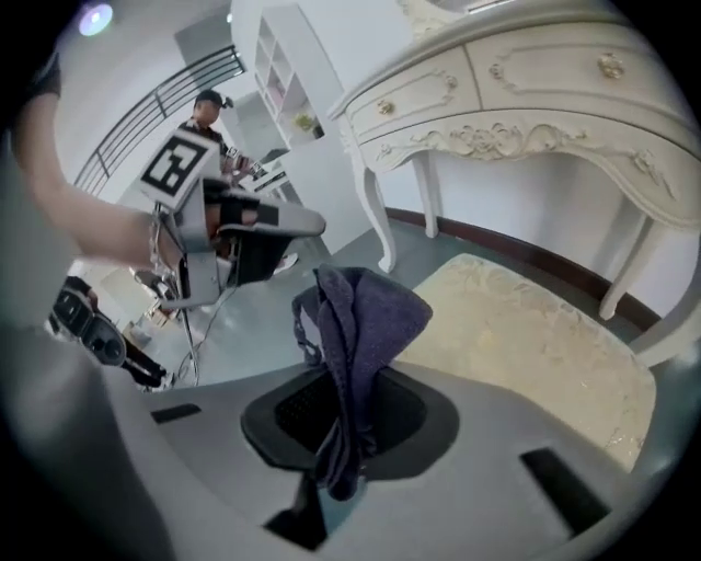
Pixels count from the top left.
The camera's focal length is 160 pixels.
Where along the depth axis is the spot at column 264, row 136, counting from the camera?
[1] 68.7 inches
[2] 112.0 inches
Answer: 1
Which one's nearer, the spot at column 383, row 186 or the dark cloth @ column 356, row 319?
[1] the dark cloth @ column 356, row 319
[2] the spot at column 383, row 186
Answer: 1
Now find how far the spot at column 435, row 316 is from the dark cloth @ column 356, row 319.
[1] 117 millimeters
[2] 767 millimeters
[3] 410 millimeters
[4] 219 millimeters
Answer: 1
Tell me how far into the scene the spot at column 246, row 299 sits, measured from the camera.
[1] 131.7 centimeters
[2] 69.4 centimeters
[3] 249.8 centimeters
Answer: 1
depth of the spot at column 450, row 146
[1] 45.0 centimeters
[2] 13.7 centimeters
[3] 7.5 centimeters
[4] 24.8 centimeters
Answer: 4
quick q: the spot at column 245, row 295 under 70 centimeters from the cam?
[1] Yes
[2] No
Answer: 2
